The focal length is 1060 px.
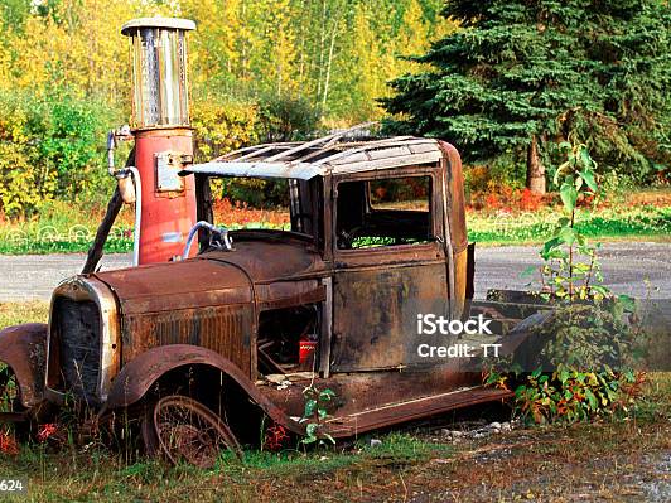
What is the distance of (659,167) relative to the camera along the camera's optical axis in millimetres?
25691

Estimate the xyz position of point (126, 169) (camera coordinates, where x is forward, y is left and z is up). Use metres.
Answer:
(8.70, 1.71, 0.67)

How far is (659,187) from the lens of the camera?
2888cm

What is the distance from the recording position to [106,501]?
543 cm

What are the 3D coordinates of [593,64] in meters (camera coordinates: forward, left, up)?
(24.23, -5.88, 4.25)

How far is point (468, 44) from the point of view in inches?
919

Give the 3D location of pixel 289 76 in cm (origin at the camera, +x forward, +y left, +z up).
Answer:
(3940, 171, 650)

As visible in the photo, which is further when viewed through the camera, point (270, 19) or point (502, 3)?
point (270, 19)

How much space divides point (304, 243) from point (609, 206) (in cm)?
1784

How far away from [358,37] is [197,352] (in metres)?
36.2

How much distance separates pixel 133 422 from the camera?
6306mm

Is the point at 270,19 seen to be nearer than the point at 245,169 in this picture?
No

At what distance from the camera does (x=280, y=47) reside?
3700 cm

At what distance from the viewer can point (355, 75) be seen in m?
41.0

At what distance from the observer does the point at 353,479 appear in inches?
228

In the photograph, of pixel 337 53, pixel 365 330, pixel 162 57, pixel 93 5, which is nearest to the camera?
pixel 365 330

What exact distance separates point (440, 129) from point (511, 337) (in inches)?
654

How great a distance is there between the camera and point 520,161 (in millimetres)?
28574

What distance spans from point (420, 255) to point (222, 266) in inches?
54.8

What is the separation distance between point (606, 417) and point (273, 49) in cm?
3148

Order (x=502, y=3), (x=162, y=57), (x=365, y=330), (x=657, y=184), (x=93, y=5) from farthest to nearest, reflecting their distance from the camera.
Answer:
(x=93, y=5), (x=657, y=184), (x=502, y=3), (x=162, y=57), (x=365, y=330)

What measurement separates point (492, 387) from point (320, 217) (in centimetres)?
172

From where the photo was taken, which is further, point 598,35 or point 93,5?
point 93,5
